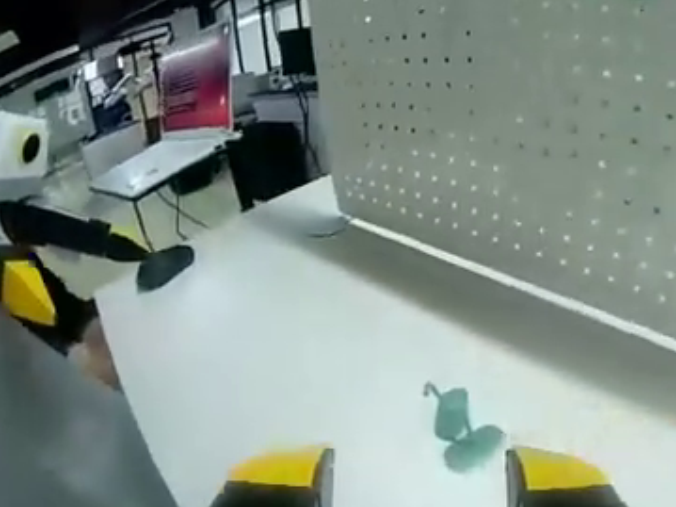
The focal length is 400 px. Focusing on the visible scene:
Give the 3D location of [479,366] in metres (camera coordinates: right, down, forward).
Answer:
(0.116, 0.096, 0.310)

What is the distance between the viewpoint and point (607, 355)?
0.921 ft

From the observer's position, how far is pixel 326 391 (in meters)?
0.32

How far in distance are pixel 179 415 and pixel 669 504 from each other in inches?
15.59

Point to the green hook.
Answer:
(456, 430)

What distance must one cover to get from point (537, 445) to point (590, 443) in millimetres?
40

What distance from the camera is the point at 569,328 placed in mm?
320

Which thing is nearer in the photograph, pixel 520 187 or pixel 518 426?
pixel 518 426

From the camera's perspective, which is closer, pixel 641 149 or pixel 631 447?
pixel 631 447

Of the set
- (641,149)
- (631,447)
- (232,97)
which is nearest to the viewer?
(631,447)

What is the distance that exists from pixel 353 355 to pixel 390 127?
0.830 feet

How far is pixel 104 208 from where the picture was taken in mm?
3507

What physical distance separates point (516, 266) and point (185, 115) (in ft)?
2.63

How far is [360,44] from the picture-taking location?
413 mm

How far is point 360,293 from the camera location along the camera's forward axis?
435 mm

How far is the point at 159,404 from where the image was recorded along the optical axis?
33.9 centimetres

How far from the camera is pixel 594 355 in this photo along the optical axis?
28.5 cm

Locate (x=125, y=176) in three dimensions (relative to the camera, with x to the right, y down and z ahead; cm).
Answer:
(-46.3, -16.3, 75.8)
